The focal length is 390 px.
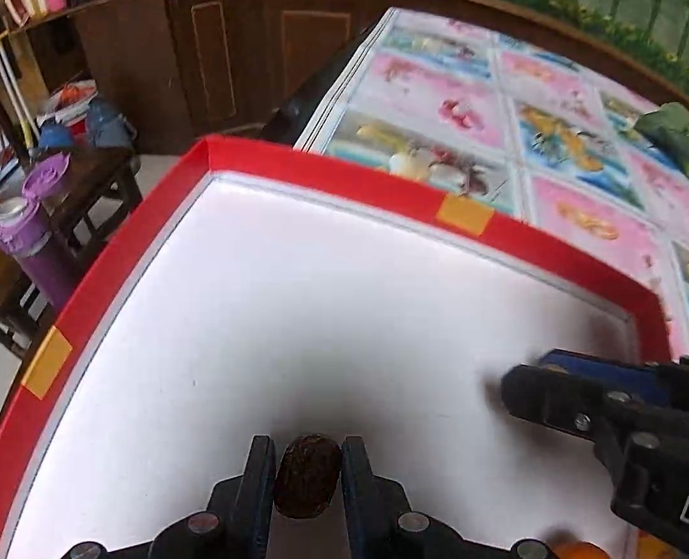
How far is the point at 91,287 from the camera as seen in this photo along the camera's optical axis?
0.130m

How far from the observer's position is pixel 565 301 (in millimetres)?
189

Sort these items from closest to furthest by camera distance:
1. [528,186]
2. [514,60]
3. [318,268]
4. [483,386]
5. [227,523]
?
1. [227,523]
2. [483,386]
3. [318,268]
4. [528,186]
5. [514,60]

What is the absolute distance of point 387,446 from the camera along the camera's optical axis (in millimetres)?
131

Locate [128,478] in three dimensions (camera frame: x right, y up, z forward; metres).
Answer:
(-0.076, -0.068, 0.110)

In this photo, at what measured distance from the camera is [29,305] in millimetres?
526

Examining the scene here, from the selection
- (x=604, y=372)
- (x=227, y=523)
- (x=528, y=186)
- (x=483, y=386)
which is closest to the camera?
(x=227, y=523)

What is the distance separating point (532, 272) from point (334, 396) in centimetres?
12.6

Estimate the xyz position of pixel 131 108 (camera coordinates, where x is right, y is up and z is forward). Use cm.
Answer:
(-81.4, 72.2, 130.5)

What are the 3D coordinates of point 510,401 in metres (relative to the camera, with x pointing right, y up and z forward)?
(0.062, -0.042, 0.130)

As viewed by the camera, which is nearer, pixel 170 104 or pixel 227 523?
pixel 227 523

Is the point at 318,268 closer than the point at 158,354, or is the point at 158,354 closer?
the point at 158,354

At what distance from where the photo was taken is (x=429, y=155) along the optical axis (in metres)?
0.258

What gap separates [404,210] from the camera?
0.633ft

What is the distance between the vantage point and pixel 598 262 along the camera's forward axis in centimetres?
17.3

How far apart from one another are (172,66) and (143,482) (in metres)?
1.423

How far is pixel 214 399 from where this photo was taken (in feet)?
0.437

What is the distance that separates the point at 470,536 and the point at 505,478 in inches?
1.06

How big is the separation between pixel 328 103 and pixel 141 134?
1.479 metres

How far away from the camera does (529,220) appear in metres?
0.236

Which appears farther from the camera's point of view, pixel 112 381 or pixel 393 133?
pixel 393 133

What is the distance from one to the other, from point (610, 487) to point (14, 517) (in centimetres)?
24.9

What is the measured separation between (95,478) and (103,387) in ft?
0.120
